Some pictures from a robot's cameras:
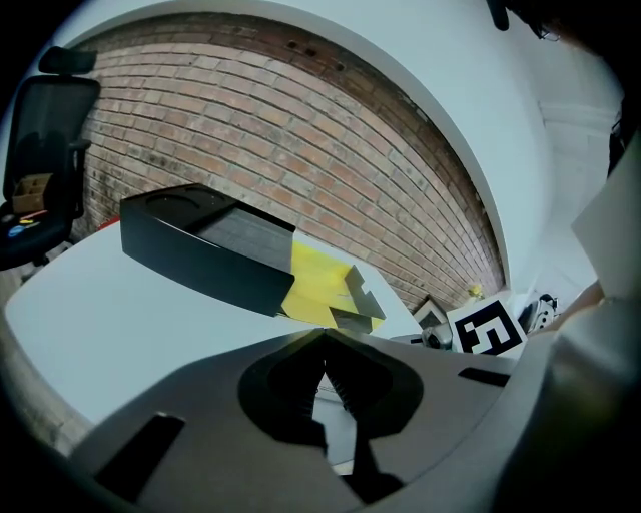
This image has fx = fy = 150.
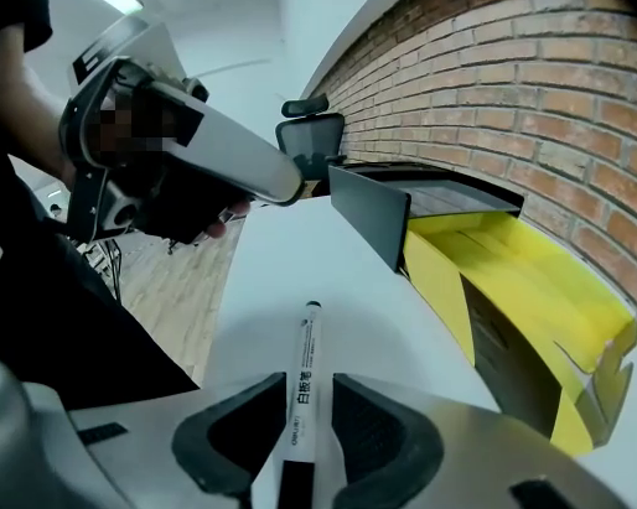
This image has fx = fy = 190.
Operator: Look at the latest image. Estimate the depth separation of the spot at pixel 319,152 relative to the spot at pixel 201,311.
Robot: 0.256 meters
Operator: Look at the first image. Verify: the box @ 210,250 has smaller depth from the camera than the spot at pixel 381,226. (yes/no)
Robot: yes
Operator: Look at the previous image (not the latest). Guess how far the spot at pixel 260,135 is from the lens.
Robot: 0.402 meters
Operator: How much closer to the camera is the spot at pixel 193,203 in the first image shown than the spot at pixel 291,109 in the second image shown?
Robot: 1.001 meters
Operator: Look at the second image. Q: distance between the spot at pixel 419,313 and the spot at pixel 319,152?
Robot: 1.385 meters
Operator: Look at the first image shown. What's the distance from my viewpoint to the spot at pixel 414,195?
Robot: 0.589 meters
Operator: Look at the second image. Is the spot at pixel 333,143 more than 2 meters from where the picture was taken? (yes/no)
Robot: no
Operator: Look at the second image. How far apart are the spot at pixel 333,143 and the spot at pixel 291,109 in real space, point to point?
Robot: 0.397 meters
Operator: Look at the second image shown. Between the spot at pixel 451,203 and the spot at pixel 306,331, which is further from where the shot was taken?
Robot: the spot at pixel 451,203
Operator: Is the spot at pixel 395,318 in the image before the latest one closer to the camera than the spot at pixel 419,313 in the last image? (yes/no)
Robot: no
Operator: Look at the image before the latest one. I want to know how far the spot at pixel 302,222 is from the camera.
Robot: 0.571 meters
